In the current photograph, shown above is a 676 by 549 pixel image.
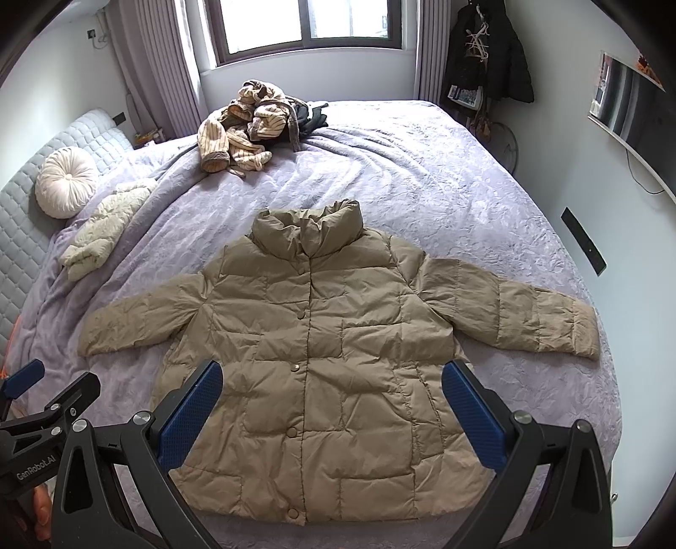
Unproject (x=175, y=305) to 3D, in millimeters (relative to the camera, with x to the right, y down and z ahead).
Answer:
(-328, 39, 481)

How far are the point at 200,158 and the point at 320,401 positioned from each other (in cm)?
93.5

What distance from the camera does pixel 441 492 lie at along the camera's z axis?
0.816 feet

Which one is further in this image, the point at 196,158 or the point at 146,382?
the point at 196,158

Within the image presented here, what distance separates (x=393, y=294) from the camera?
45.6 cm

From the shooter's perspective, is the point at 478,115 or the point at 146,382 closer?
the point at 146,382

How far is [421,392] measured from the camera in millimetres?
344

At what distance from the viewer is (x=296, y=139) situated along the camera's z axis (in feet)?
2.732

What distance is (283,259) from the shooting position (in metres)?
0.529

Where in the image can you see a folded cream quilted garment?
(102, 228)

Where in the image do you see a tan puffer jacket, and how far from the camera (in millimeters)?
(321, 355), 411 millimeters

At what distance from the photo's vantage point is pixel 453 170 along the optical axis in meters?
0.730

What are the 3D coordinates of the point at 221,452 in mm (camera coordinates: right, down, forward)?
(-162, 245, 305)

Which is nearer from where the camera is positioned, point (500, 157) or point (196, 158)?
point (196, 158)

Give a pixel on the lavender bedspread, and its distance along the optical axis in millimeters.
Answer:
(423, 178), 712 millimeters

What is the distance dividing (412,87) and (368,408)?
2.000 metres

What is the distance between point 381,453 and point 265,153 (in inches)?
34.50

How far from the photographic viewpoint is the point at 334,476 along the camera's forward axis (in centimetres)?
27.6

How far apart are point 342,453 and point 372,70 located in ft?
6.628

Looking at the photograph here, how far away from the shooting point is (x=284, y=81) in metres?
1.384
